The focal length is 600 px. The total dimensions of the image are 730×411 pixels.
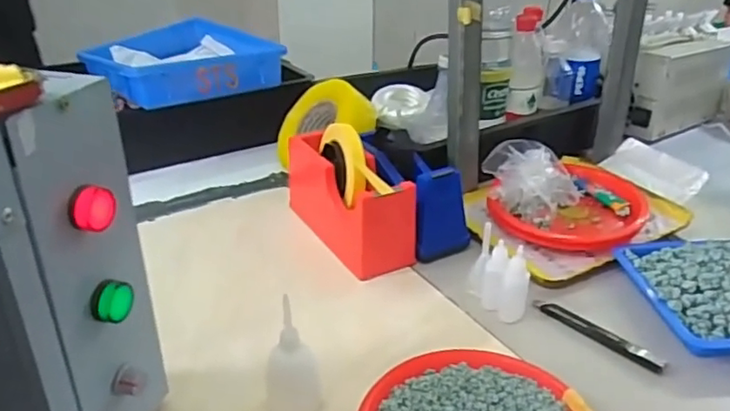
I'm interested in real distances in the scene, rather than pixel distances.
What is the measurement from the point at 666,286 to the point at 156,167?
81.2 centimetres

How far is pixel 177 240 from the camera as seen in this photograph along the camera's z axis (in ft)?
2.387

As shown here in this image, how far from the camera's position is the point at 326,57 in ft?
7.911

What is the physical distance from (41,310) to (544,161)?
23.30 inches

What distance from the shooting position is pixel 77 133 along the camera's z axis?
1.141ft

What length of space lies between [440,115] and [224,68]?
0.328 metres

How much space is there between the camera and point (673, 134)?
1158 millimetres

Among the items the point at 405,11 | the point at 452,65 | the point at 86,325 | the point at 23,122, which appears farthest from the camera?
the point at 405,11

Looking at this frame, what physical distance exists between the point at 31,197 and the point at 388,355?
0.340 meters

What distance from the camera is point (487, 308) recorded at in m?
0.618

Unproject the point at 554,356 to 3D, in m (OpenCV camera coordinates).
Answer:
(0.173, 0.138, 0.549)

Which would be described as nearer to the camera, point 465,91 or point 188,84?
point 465,91

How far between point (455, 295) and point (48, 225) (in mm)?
414

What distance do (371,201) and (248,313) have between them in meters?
0.171

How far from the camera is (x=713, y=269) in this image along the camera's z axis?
1.968 feet

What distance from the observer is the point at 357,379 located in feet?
1.720

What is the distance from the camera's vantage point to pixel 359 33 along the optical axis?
2.505 meters

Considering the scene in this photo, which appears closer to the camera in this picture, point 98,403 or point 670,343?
point 98,403

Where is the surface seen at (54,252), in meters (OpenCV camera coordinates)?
(-0.182, 0.028, 0.347)

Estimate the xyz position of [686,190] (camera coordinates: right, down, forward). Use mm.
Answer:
(425, -20, 794)

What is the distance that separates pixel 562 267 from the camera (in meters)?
0.672

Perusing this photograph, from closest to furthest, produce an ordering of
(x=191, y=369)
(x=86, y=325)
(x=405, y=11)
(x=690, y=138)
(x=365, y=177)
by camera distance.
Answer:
(x=86, y=325), (x=191, y=369), (x=365, y=177), (x=690, y=138), (x=405, y=11)

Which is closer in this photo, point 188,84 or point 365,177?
point 365,177
